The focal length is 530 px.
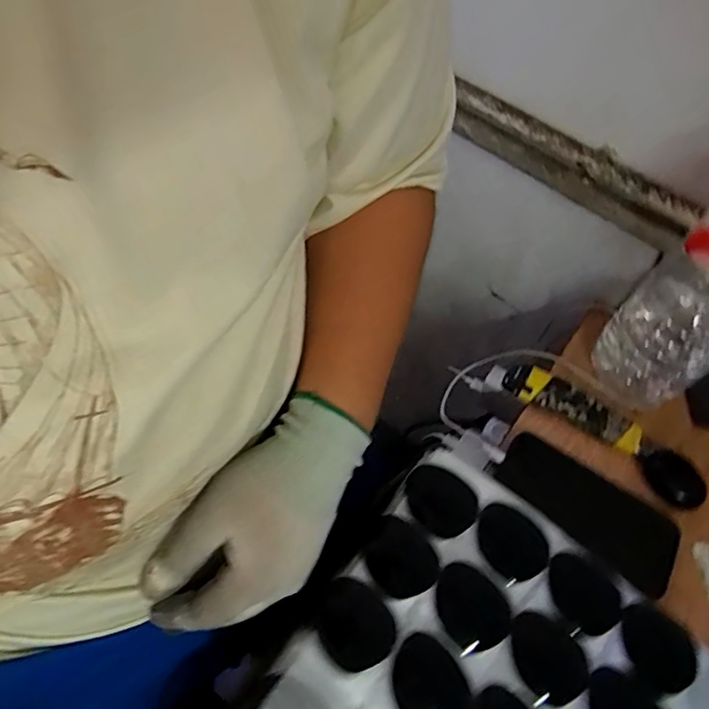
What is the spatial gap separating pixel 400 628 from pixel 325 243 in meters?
0.251

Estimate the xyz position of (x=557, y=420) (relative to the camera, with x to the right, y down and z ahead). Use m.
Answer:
(0.204, 0.067, 0.530)

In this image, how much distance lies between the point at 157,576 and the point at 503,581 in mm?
220

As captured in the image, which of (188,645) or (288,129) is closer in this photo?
(288,129)

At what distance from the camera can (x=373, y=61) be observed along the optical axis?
0.252 metres

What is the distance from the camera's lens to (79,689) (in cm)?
36.3

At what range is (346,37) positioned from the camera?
22.9 cm

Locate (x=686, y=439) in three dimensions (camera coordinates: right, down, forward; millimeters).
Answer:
(341, 87, 540)

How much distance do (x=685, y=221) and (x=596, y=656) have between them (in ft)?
1.294

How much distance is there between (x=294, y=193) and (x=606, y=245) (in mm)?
465

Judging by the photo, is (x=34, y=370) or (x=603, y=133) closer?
(x=34, y=370)

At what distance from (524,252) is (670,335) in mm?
231

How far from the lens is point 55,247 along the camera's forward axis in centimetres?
20.5

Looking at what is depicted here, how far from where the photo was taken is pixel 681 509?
0.483 meters

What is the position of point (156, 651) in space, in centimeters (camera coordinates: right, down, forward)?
(-14.2, 21.3, 38.3)

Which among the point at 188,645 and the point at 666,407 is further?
the point at 666,407

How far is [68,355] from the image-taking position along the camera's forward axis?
0.746ft

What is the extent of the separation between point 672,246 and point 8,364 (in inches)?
21.77

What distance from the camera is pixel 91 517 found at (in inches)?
9.76

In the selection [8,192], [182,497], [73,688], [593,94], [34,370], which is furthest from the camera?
[593,94]

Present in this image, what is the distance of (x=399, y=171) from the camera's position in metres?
0.339

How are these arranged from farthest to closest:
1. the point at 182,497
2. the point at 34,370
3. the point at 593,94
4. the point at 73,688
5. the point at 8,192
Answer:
the point at 593,94
the point at 73,688
the point at 182,497
the point at 34,370
the point at 8,192

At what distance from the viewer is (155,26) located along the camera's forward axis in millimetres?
176
